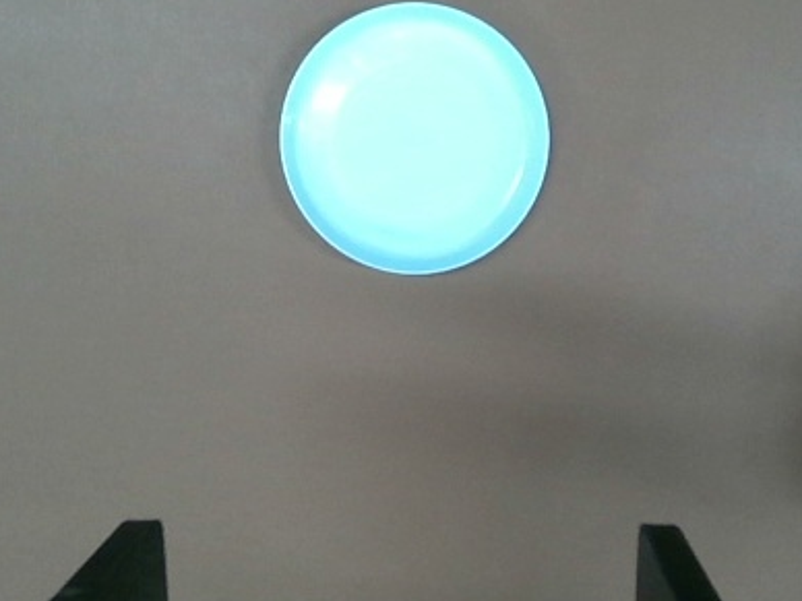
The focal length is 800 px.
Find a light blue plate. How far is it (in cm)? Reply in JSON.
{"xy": [416, 135], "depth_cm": 56.1}
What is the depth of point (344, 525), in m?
0.601
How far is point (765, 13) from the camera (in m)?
0.584
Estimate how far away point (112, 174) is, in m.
0.551
